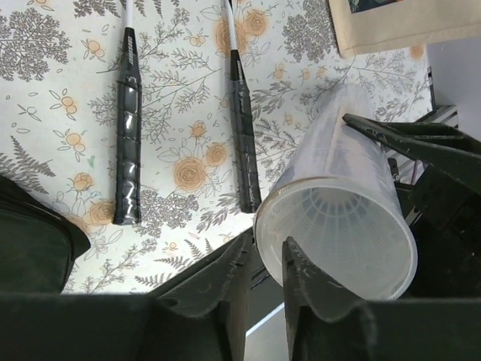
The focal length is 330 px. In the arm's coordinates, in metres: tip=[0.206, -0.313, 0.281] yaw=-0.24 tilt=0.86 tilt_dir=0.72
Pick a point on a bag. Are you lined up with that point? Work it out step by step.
Bag: pixel (42, 244)
Going straight down, the gripper lands at: (256, 236)
Offset right in the picture ≈ -0.095 m
Offset up in the picture ≈ -0.060 m
Picture right, in the arm's axes = (cos(yaw), sin(yaw)) = (cos(-0.24), sin(-0.24)) = (0.971, -0.238)
Picture up, in the arm's axes = (-sin(yaw), cos(yaw)) = (0.238, 0.971)
Move = offset right × picture right + offset up × picture up = -0.095 × (0.971, -0.238) + (-0.060) × (0.238, 0.971) = (-0.107, -0.036) m
New position = tip + move = (0.206, -0.313) + (-0.107, -0.036) = (0.099, -0.349) m
Distance to move = √((-0.107)² + (-0.036)²) = 0.113 m
Lined up (within 0.02 m)? 0.113 ≥ 0.02, so no
